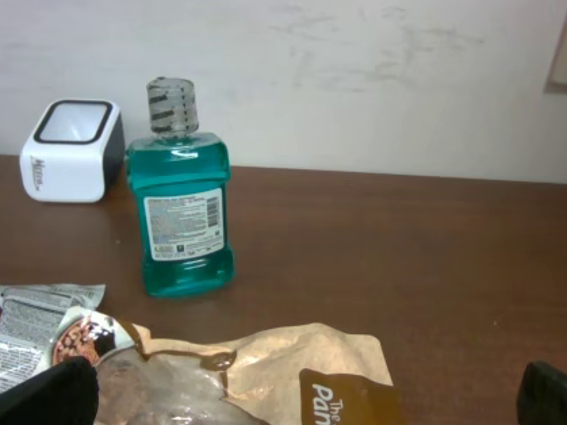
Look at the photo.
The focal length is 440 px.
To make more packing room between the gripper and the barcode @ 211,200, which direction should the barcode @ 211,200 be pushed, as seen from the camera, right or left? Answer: left
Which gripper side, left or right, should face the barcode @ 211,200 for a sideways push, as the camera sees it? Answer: left
